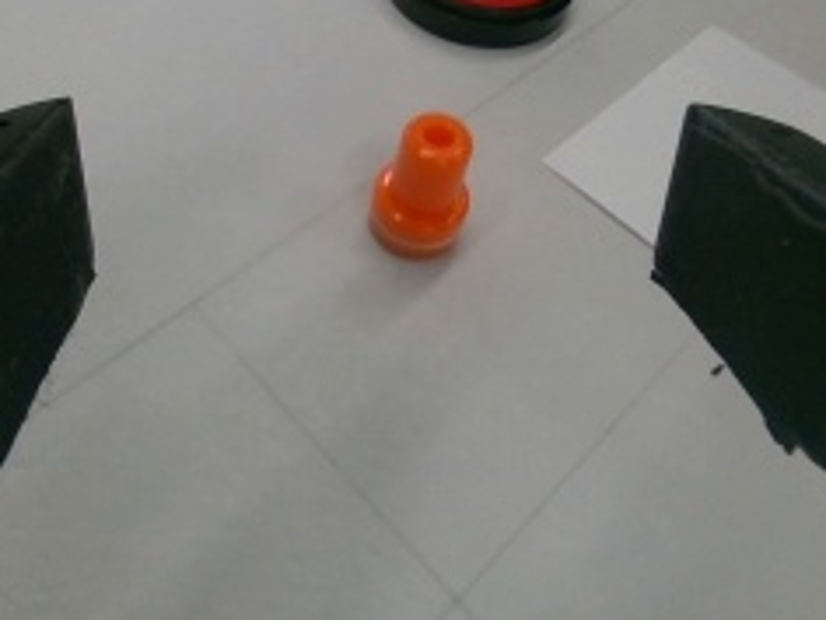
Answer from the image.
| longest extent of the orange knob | 3.8 cm. |
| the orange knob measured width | 2.4 cm. |
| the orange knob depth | 19.3 cm. |
